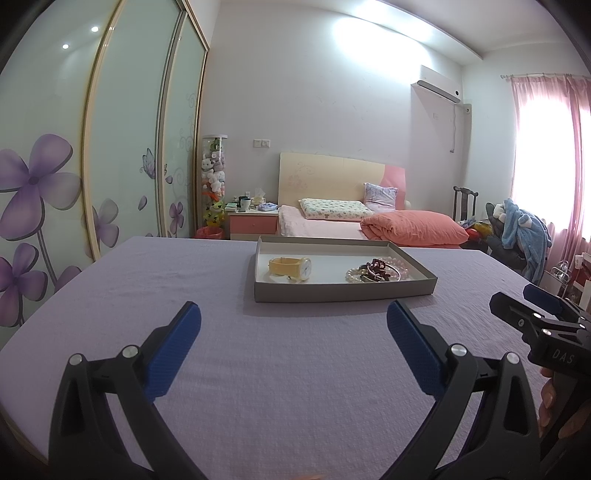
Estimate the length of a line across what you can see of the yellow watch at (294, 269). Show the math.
Actual span: about 7.4 cm
Endpoints: (269, 269), (311, 269)
Span in pixels = 311 - 269 = 42 px
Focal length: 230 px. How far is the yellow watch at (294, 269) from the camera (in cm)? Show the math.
Depth = focal length * actual span / span in pixels = 230 * 7.4 / 42 = 40.5 cm
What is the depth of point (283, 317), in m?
0.298
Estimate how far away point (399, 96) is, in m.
2.124
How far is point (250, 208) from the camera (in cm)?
211.0
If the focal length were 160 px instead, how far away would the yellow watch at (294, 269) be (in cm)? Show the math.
Depth = focal length * actual span / span in pixels = 160 * 7.4 / 42 = 28.2 cm
